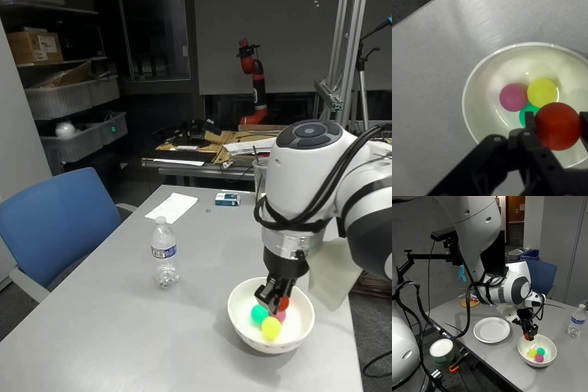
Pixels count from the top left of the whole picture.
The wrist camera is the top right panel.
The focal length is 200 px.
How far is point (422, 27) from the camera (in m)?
0.294
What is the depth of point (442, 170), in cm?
42.7
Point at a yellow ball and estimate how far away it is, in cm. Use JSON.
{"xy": [542, 92], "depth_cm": 26.2}
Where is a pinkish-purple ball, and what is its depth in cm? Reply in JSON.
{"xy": [513, 97], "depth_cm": 26.6}
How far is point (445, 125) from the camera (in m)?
0.371
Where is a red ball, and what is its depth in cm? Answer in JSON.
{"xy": [558, 128], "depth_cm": 15.0}
